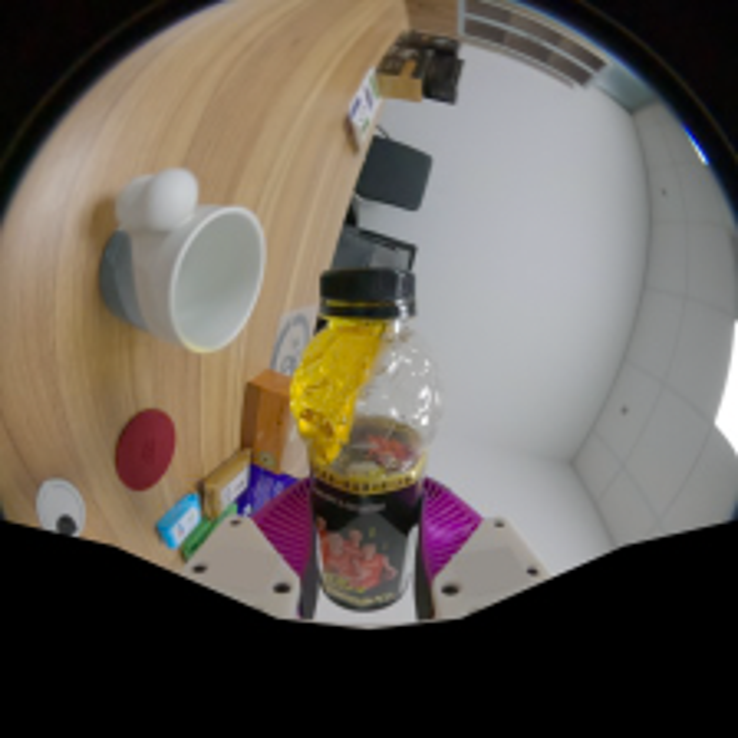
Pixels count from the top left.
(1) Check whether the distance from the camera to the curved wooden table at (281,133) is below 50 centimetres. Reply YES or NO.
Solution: YES
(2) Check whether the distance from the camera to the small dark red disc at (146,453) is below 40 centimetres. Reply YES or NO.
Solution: YES
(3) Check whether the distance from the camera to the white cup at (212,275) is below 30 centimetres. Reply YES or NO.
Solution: YES
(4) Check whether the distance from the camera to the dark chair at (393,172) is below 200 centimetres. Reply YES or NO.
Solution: YES
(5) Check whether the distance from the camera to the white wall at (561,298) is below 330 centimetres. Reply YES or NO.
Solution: YES
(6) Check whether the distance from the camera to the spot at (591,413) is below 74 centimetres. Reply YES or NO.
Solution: NO
